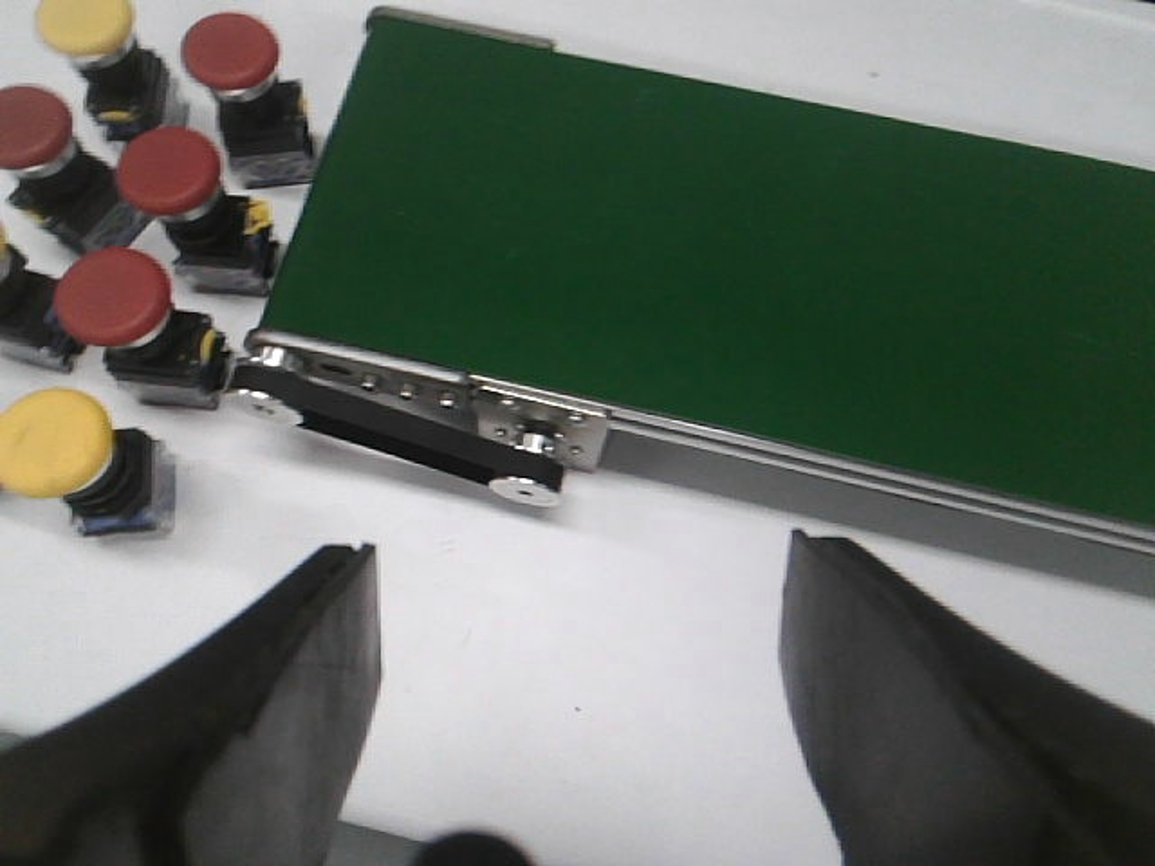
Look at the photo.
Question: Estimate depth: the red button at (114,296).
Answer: 308 mm

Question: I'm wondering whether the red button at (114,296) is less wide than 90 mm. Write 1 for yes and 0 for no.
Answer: 1

